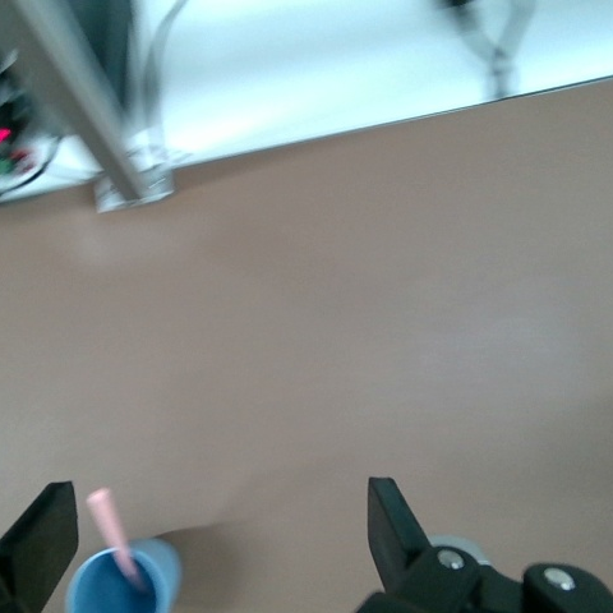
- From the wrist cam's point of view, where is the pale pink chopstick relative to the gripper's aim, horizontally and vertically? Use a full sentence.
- Centering the claw on the pale pink chopstick means moving it 9.6 centimetres to the left and 9.7 centimetres down.
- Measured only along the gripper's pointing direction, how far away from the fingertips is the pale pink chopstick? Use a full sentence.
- The along-axis distance from the fingertips to the pale pink chopstick works out to 17.3 centimetres.
